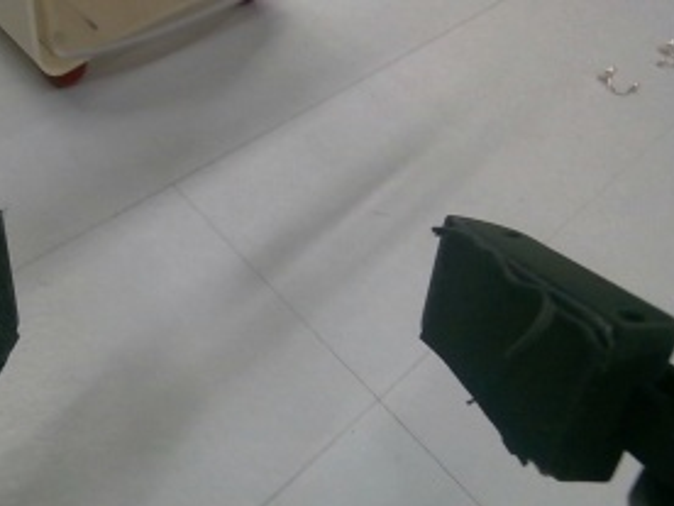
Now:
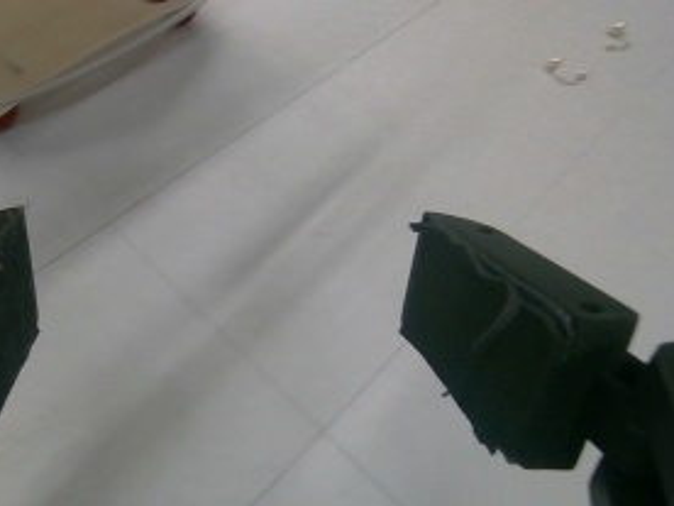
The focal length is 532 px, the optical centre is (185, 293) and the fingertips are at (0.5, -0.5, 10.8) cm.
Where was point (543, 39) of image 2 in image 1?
[597, 50]
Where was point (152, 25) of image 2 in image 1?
out of view
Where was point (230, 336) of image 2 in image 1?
[288, 303]
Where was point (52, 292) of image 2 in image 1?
[116, 245]
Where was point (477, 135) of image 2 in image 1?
[531, 134]
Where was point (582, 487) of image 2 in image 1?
[621, 498]
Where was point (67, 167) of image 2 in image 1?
[131, 127]
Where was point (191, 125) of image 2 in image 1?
[254, 99]
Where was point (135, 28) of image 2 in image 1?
[204, 1]
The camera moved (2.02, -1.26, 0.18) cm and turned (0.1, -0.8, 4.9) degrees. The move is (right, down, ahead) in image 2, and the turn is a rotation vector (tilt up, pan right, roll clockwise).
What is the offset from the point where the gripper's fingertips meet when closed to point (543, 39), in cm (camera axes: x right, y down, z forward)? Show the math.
In image 1: (597, 50)
Lens distortion: small
With the camera's turn undone = (597, 50) rotated by (-0.1, 0.8, -4.9) degrees = (586, 14)
Disparity in x = 586 - 543 = 43 px
Pixels from centre = 586 - 185 = 401 px
Depth = (focal length * move right - pixels from centre * move ahead) / disparity = (532 * 2.02 - 401 * 0.18) / 43 = (1074.64 - 72.18) / 43 = 1002.46 / 43 = 23.3 cm
Right of the camera ≈ 15.9 cm
Down from the camera ≈ -11.2 cm
Offset = (right, down, depth) - fingertips = (15.9, -11.2, 23.3) - (0.5, -0.5, 10.8) = (15.4, -10.7, 12.5) cm
Would the fingertips close on that exact spot? no
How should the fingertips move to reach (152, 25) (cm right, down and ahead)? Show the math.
In image 1: out of view, so can't triangulate
Estimated depth ≈ 20.9 cm
Right of the camera = (x - centre x) * depth / focal length = (152 - 185) * 20.9 / 532 = -1.3 cm
Down from the camera = (y - centre y) * depth / focal length = (25 - 293) * 20.9 / 532 = -10.5 cm
Offset = (right, down, depth) - fingertips = (-1.3, -10.5, 20.9) - (0.5, -0.5, 10.8) = (-1.8, -10.0, 10.1) cm
Would the fingertips close on that exact spot? no
